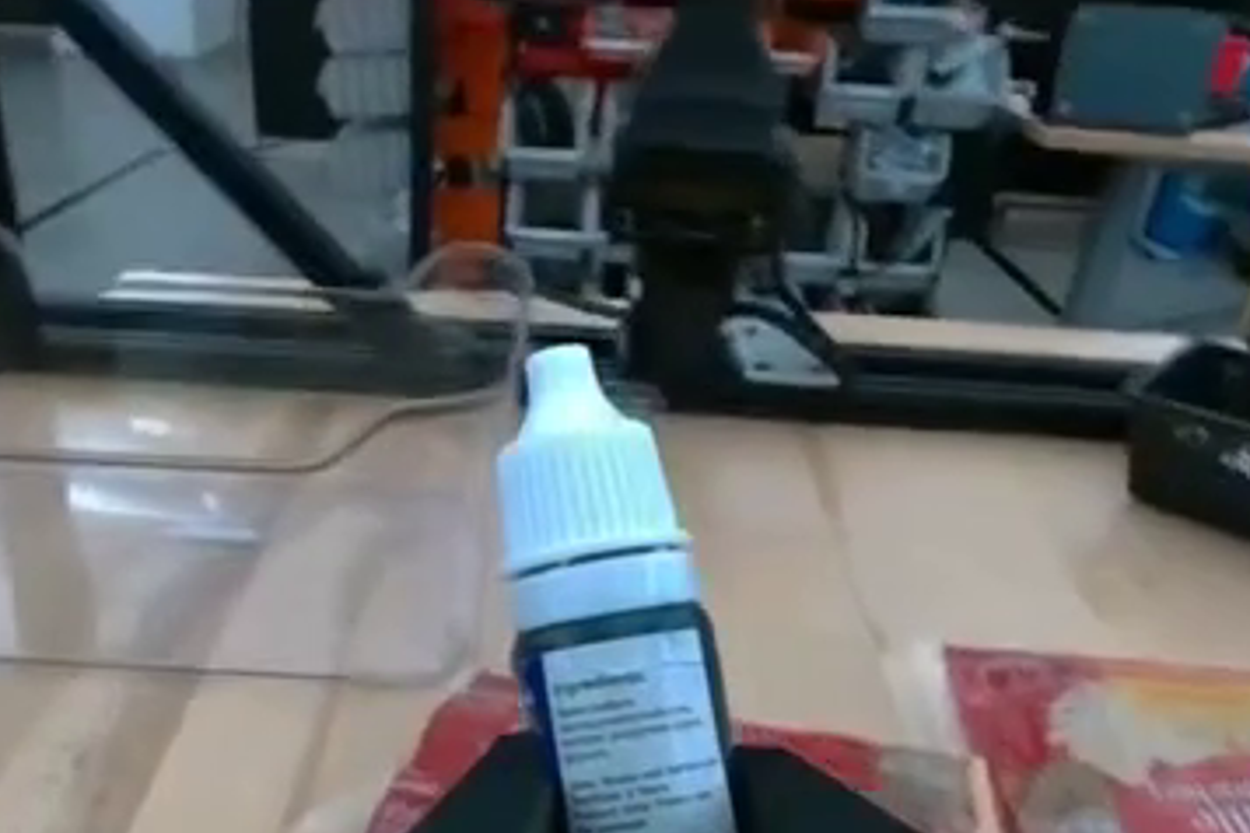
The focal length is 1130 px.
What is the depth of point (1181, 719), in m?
0.36
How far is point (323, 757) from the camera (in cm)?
34.9
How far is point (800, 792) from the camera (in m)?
0.09
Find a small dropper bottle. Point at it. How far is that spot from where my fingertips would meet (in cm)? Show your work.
Where the fingertips would meet: at (634, 779), depth ≈ 10.9 cm
Small dropper bottle: at (614, 656), depth ≈ 9.9 cm
Ahead = object depth - fingertip depth = 9.9 - 10.9 = -1.0 cm
Right of the fingertips ≈ -0.3 cm
Down from the fingertips ≈ -1.2 cm
Distance = √(ahead² + right² + down²) = √((-1.0)² + (-0.3)² + (-1.2)²) = 1.6 cm
